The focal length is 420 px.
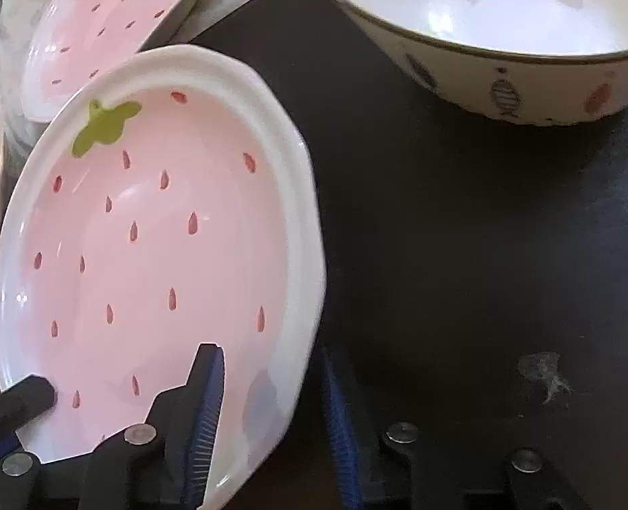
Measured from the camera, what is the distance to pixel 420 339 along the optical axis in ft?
0.42

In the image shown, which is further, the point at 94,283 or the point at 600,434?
the point at 94,283

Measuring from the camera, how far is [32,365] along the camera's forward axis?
17.9cm

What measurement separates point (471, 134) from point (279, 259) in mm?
77

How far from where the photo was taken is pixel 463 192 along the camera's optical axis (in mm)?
128

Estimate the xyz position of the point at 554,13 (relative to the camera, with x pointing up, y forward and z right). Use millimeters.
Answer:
(83, 110, 87)

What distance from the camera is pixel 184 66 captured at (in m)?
0.15

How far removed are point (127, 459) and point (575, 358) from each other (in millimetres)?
120

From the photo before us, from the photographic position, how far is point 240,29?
18.4 centimetres

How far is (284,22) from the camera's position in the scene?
0.567 feet

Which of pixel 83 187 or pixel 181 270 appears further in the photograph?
pixel 83 187

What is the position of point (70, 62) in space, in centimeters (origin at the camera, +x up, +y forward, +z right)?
(15.5, 26.4, -19.0)

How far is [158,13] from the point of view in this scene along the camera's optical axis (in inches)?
8.87

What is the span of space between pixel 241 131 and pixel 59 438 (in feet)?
0.55

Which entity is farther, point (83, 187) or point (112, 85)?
point (83, 187)

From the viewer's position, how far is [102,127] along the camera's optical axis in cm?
17.9

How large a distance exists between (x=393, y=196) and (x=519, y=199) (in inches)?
1.68

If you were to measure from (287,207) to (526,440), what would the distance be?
0.10m

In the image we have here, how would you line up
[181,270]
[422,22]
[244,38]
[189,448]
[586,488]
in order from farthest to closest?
[244,38], [181,270], [422,22], [586,488], [189,448]

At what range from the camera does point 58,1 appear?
0.26 m

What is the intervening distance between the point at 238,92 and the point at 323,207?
0.166 feet

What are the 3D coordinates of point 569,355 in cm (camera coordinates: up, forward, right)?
(-3.0, 10.6, 7.7)

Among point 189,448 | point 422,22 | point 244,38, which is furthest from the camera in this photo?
point 244,38
